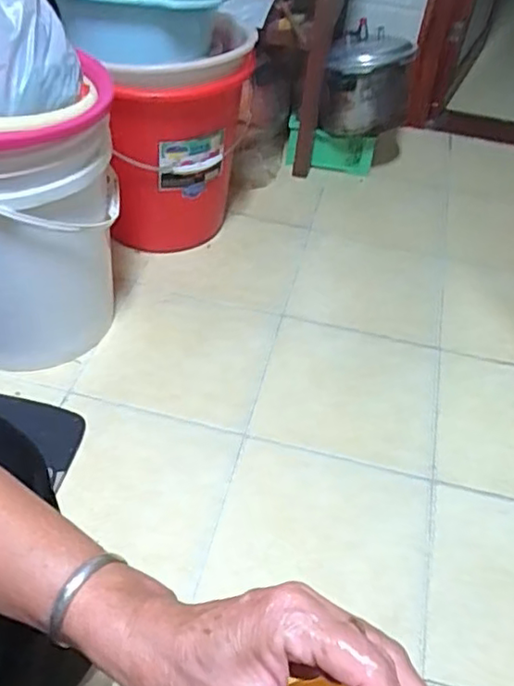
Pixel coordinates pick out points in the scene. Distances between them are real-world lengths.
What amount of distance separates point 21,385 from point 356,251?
2.531 feet

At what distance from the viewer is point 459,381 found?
44.21 inches

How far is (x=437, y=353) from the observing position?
117.1 centimetres

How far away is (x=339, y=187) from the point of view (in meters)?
1.630

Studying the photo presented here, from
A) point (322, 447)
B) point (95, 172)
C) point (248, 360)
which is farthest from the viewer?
point (248, 360)

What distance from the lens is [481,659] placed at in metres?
0.765

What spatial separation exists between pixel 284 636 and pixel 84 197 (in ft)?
2.425

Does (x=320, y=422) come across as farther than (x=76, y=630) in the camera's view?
Yes

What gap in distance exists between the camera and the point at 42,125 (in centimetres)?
76.5

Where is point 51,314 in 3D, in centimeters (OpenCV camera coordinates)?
(-32.7, -4.5, 98.2)

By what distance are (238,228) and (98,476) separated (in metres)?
0.688

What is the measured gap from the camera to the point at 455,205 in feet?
5.264

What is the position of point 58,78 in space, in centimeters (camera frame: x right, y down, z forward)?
(-25.2, -33.6, 80.8)

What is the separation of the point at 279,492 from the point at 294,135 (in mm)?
1020

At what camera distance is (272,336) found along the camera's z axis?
3.810 feet

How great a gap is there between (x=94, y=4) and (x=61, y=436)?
68.1 cm

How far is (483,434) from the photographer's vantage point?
3.388 feet

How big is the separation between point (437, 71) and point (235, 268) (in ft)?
3.349

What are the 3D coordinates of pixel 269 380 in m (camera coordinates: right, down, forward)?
(0.021, 0.066, 1.067)

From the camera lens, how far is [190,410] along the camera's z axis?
0.989 m

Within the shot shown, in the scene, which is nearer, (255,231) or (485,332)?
(485,332)

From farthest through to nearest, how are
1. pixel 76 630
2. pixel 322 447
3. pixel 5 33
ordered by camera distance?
pixel 322 447 > pixel 5 33 > pixel 76 630

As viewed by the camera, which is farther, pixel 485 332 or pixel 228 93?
pixel 485 332
